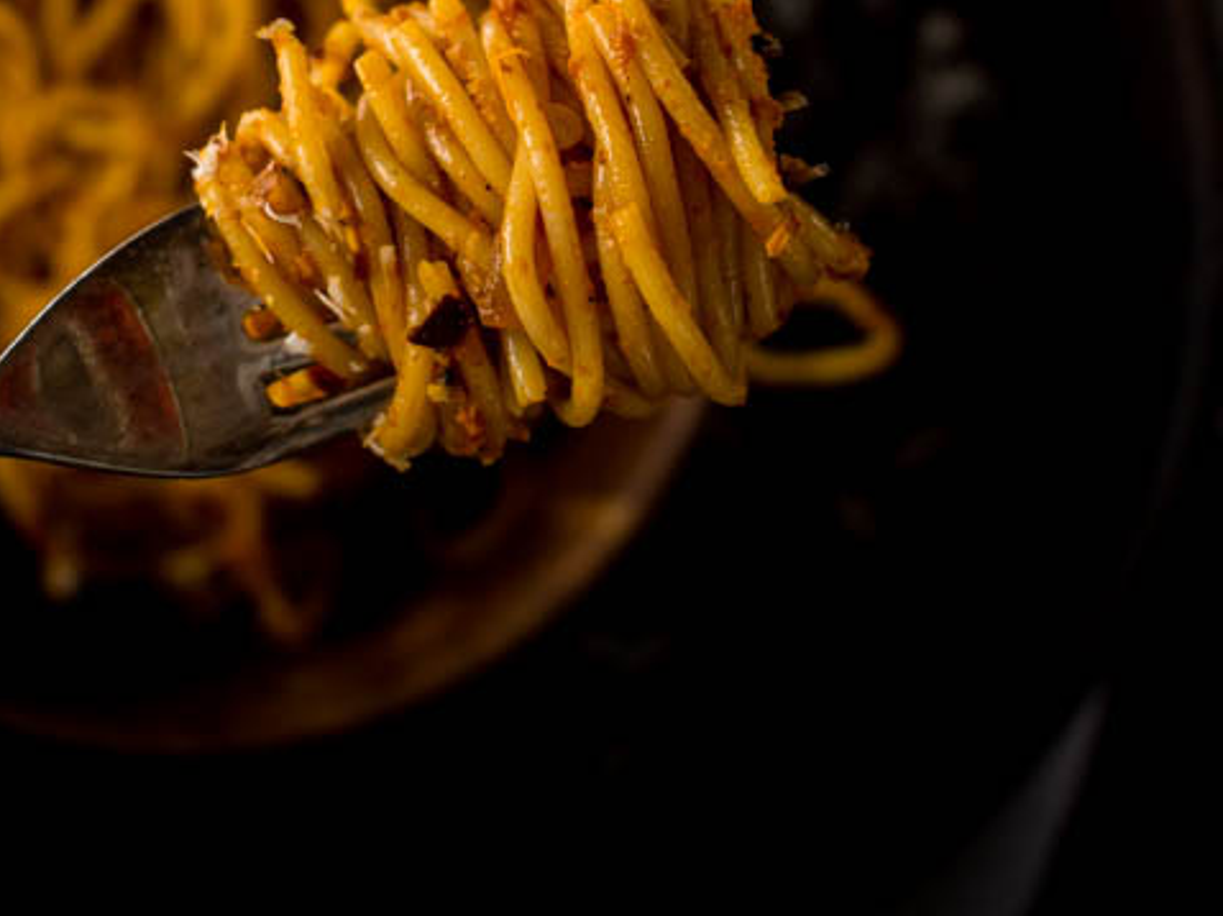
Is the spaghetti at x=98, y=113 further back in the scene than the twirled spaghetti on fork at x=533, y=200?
yes
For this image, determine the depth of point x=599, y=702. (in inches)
17.7
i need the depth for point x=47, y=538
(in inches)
16.6
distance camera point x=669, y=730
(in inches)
17.8
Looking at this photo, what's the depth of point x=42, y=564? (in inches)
16.8
